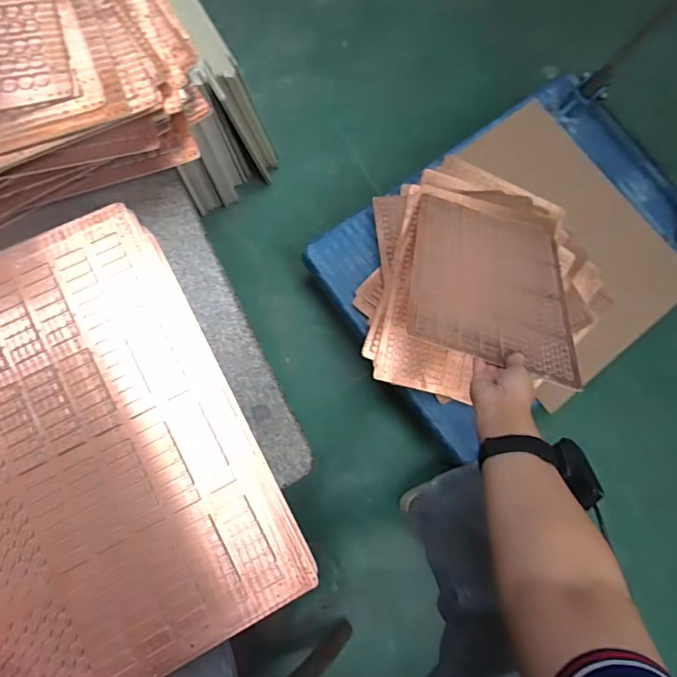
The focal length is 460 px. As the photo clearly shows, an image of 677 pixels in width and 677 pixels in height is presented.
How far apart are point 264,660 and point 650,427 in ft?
3.10

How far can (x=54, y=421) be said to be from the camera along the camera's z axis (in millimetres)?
328

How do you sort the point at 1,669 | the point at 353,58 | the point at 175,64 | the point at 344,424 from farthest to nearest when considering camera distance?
the point at 353,58 → the point at 344,424 → the point at 175,64 → the point at 1,669

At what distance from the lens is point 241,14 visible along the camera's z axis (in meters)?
1.01

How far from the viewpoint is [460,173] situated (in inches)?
33.67

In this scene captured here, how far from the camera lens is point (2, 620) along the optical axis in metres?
0.30

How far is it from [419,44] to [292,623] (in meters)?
1.24

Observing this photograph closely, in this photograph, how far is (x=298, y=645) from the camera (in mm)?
808

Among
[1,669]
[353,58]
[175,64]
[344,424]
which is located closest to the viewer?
[1,669]

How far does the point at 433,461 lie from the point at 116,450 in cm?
73.1

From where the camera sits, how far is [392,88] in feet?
3.51

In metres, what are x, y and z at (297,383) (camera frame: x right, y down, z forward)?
(-0.087, 0.092, 0.918)

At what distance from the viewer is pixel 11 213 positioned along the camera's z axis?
36.9 centimetres

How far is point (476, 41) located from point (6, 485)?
1.29m

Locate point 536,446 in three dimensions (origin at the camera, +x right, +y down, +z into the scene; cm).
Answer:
(19.2, 10.8, 48.4)

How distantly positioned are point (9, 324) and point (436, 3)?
114.4 centimetres

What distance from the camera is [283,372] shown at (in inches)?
35.95

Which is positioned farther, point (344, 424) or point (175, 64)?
point (344, 424)

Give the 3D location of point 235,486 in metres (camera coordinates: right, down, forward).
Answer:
(-0.083, 0.117, 0.351)

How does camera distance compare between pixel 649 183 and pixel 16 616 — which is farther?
pixel 649 183

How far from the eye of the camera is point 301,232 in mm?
960

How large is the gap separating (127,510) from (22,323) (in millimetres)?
170

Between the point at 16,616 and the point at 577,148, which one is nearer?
the point at 16,616
